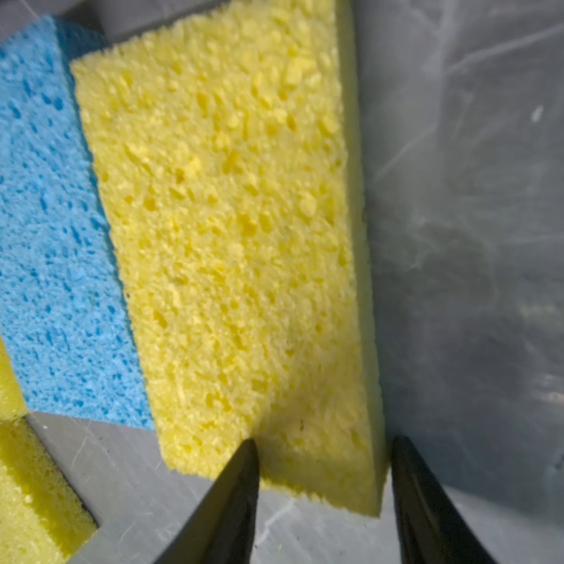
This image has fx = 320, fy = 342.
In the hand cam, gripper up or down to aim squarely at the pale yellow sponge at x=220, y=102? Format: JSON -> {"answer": "up"}
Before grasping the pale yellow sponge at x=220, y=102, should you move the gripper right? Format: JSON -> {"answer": false}
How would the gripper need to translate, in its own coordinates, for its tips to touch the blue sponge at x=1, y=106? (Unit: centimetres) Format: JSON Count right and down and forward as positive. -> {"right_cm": -10.0, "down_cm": -8.7, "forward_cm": 5.0}
